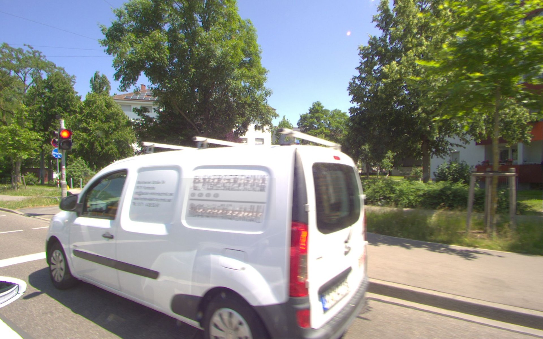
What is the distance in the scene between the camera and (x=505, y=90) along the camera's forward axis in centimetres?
570

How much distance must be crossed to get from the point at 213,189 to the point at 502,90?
6270 millimetres

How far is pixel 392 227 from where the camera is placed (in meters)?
6.31

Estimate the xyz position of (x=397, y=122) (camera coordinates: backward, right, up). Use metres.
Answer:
(-14.79, 6.67, 2.69)

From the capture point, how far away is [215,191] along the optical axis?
2305mm

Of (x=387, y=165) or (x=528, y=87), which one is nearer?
(x=528, y=87)

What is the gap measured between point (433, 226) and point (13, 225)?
37.3ft

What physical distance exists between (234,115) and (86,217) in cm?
1427

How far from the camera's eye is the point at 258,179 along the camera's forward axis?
6.91 feet

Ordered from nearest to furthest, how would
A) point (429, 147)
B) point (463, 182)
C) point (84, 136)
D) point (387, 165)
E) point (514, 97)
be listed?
point (514, 97), point (463, 182), point (429, 147), point (84, 136), point (387, 165)

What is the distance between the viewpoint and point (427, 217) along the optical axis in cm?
630

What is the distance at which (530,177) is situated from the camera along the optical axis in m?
18.3

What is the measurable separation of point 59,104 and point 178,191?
42.5 m

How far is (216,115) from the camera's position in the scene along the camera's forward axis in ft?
55.4

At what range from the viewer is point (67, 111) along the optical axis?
35.2 metres

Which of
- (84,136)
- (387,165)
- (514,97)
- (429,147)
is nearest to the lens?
(514,97)

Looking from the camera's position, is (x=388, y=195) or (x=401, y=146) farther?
(x=401, y=146)

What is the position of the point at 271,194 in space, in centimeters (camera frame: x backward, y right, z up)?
(-205, 0, -14)

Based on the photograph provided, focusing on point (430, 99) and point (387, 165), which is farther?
point (387, 165)

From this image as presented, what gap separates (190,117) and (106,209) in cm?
1638

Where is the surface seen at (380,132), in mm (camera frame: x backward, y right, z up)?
(-13897, 5446, 2026)

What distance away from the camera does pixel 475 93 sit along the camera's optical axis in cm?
528

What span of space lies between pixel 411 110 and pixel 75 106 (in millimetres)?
39018
